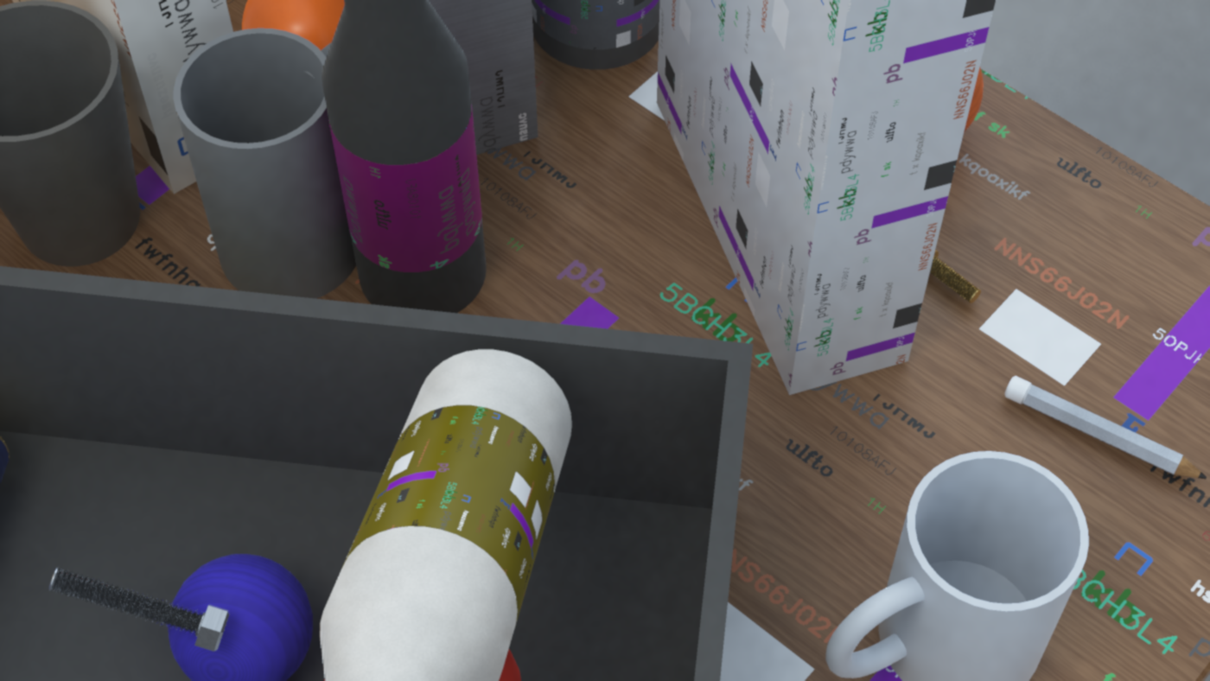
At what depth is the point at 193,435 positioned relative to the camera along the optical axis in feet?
2.668

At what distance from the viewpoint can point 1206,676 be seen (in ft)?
2.561

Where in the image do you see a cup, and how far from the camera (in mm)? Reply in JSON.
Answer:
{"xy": [73, 161], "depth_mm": 816}

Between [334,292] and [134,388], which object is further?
[334,292]

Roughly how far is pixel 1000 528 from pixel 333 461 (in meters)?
0.285

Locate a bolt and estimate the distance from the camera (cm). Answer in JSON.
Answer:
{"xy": [176, 616], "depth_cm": 70.6}

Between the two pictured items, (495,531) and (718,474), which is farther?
(718,474)

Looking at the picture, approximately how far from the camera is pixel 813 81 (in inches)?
27.36

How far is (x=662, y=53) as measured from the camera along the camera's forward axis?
90.3cm

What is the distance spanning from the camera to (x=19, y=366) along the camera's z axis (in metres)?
0.783

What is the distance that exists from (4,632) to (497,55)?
1.097ft

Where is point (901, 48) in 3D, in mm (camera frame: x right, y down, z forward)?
(105, -104, 667)

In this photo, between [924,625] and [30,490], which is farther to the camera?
[30,490]

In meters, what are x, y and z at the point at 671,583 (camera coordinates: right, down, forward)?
(0.028, 0.102, 0.790)

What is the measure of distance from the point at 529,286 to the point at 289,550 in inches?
6.74

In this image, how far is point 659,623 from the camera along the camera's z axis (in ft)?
2.559

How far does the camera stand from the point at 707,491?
2.617 ft

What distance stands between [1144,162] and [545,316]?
3.454 ft

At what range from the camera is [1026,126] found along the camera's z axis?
93.3 centimetres
